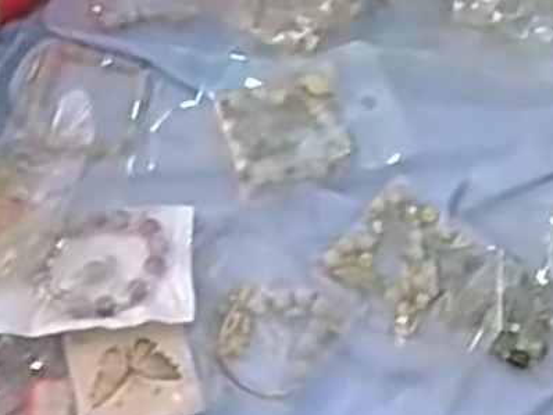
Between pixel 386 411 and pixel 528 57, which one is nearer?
pixel 386 411

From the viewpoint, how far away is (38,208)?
47.4 centimetres

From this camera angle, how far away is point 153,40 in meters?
0.527

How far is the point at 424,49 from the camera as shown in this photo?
1.751ft

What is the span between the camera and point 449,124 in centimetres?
51.7

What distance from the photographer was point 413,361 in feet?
1.545

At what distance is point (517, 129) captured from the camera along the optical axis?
0.518 m

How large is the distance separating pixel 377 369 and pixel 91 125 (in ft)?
0.614

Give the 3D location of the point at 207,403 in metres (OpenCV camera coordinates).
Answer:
(-0.030, 0.085, 0.440)

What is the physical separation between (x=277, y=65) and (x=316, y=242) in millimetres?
104

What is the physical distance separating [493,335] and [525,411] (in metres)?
0.038

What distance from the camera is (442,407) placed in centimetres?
46.2

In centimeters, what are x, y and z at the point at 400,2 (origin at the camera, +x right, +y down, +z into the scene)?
(6.9, -11.4, 53.9)

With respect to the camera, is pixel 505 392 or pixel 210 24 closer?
pixel 505 392

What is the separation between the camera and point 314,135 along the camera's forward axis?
505mm

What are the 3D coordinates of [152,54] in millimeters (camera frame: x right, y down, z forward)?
(-66, -81, 522)

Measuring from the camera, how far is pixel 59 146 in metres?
0.495

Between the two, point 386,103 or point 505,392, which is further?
point 386,103

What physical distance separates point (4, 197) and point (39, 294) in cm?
5.2

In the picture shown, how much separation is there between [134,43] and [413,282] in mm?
193

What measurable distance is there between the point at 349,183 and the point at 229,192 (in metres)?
0.061
